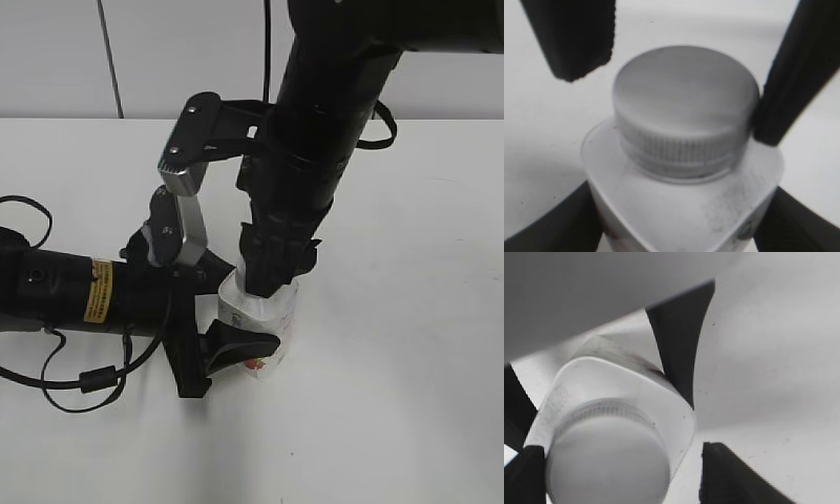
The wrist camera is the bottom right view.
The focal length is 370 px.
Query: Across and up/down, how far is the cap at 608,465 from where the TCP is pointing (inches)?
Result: left: 0.2 and up: 0.3
